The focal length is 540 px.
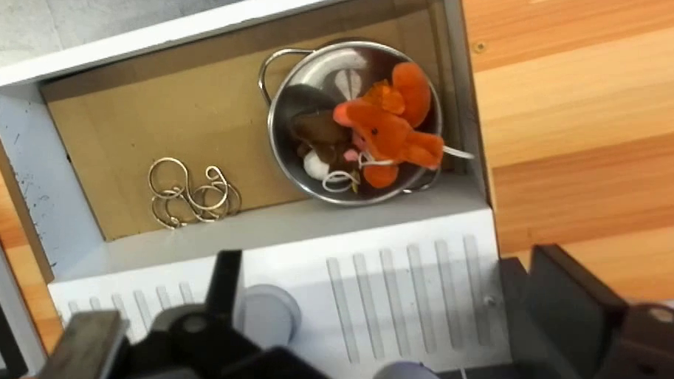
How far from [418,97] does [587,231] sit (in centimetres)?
13.9

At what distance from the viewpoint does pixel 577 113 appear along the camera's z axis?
0.335m

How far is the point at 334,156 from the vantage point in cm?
40.2

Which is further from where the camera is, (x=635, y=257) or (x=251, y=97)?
(x=251, y=97)

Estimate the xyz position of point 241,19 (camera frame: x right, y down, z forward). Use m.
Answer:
(-0.062, -0.109, 0.348)

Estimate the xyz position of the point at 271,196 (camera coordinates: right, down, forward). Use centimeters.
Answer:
(-5.6, 0.6, 45.8)

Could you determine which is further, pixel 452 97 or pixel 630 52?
pixel 452 97

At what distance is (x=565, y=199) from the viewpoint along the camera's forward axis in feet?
1.150

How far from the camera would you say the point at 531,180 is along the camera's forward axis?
34.8 centimetres

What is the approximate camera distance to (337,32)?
41.1cm

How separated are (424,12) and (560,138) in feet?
0.448

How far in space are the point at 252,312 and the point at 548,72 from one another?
0.774ft

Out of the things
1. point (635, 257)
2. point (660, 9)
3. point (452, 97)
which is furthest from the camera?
point (452, 97)

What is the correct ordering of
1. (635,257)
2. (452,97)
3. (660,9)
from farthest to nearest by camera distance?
(452,97) > (635,257) > (660,9)

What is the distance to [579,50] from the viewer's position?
32.5cm

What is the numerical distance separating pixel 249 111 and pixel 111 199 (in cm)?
14.7

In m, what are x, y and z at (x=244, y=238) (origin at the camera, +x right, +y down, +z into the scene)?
(-0.069, 0.037, 0.400)

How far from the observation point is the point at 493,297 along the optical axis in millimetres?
371

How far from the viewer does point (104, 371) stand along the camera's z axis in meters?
0.089

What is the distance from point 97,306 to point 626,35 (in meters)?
0.391

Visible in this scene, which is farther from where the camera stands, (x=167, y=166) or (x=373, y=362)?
(x=167, y=166)

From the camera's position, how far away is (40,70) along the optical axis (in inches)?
14.39

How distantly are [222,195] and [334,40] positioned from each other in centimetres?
15.8
